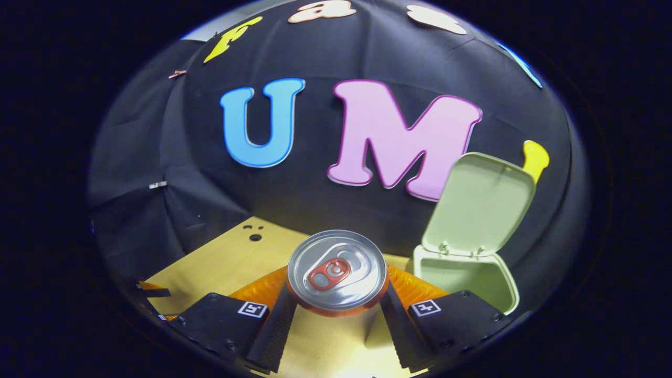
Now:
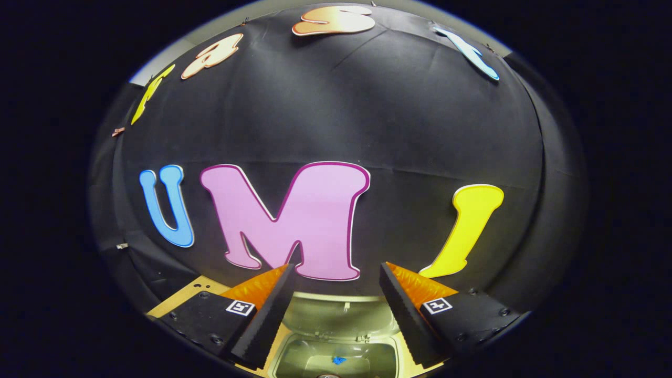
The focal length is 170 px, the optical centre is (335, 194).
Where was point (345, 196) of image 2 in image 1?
[465, 122]
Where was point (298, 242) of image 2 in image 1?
[423, 152]
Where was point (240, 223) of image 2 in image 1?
[370, 130]
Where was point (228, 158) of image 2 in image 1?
[369, 76]
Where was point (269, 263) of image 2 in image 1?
[383, 176]
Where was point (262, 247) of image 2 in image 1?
[384, 156]
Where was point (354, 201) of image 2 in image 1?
[471, 127]
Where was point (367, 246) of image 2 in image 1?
hidden
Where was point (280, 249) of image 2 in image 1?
[402, 159]
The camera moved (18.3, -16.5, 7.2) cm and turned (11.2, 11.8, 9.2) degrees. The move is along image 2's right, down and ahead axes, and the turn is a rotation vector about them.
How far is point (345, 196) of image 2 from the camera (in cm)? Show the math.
Same point in image 1: (465, 122)
Lens distortion: too large to triangulate
Depth ~ 27.3 cm
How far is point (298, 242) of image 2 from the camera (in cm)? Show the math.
Same point in image 1: (423, 152)
Lens distortion: too large to triangulate
Depth ~ 31.4 cm
